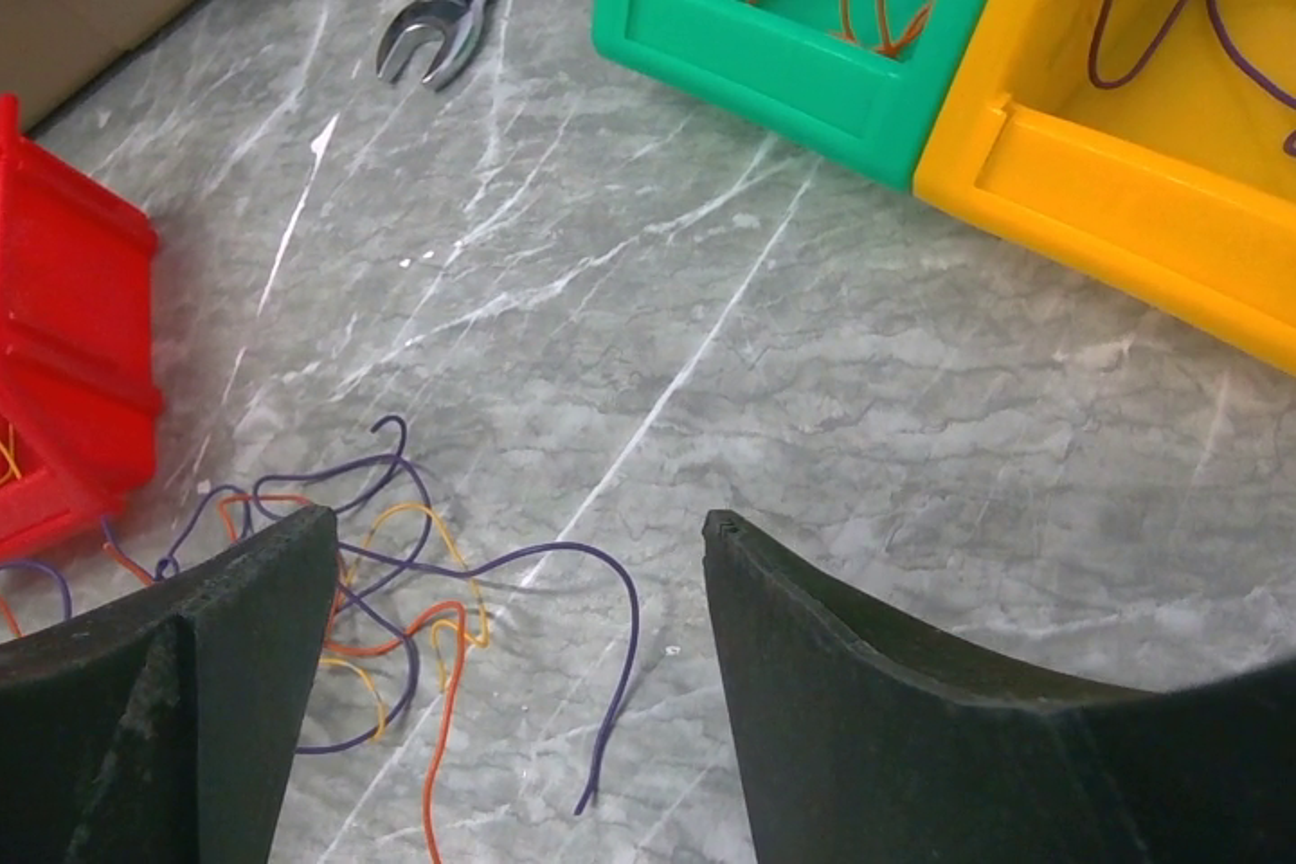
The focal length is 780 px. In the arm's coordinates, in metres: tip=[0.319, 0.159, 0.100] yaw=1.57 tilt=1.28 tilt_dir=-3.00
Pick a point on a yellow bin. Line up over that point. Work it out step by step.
Yellow bin: at (1134, 175)
Going straight down, the gripper lands at: (658, 598)
Error right in the picture ≈ 0.125 m
Error up in the picture ≈ 0.074 m
Picture right, in the arm's axes = (cos(yaw), sin(yaw)) = (cos(1.57), sin(1.57)) = (0.001, 1.000)
Picture up, in the arm's axes = (-sin(yaw), cos(yaw)) = (-1.000, 0.001)
Move = error right * picture right + error up * picture up = 0.125 * (0.001, 1.000) + 0.074 * (-1.000, 0.001) = (-0.074, 0.125) m
Target = tip + move = (0.319, 0.159) + (-0.074, 0.125) = (0.245, 0.284) m
Length of the move = sqrt((-0.074)^2 + 0.125^2) = 0.145 m
Lined up before the move (within 0.02 m)? 0.145 >= 0.02, so no
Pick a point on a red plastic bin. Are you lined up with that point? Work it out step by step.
Red plastic bin: at (42, 337)
Going straight down, the gripper lands at: (658, 598)
Error right in the picture ≈ -0.210 m
Error up in the picture ≈ 0.099 m
Picture right, in the arm's axes = (cos(yaw), sin(yaw)) = (cos(1.57), sin(1.57)) = (0.001, 1.000)
Picture up, in the arm's axes = (-sin(yaw), cos(yaw)) = (-1.000, 0.001)
Move = error right * picture right + error up * picture up = -0.210 * (0.001, 1.000) + 0.099 * (-1.000, 0.001) = (-0.099, -0.210) m
Target = tip + move = (0.319, 0.159) + (-0.099, -0.210) = (0.220, -0.051) m
Length of the move = sqrt((-0.099)^2 + (-0.210)^2) = 0.232 m
Lined up (within 0.02 m)? 0.232 >= 0.02, so no
